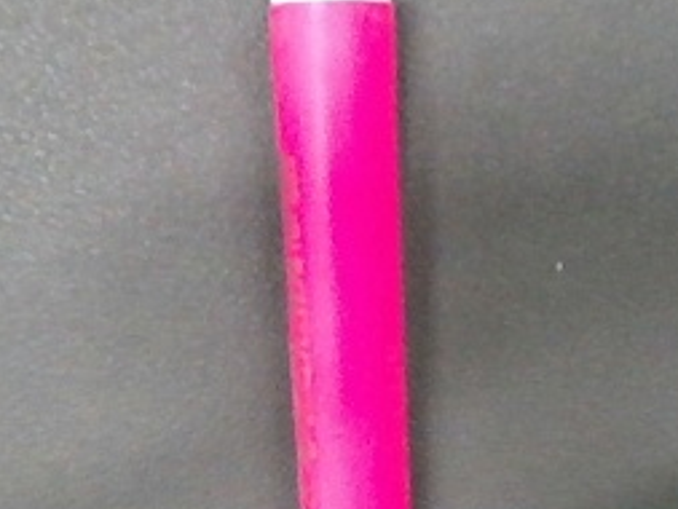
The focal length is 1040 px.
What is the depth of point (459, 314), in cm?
15.0
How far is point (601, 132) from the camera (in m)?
0.146
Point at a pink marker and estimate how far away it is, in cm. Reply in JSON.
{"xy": [330, 14], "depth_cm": 12.3}
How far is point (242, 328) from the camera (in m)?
0.149
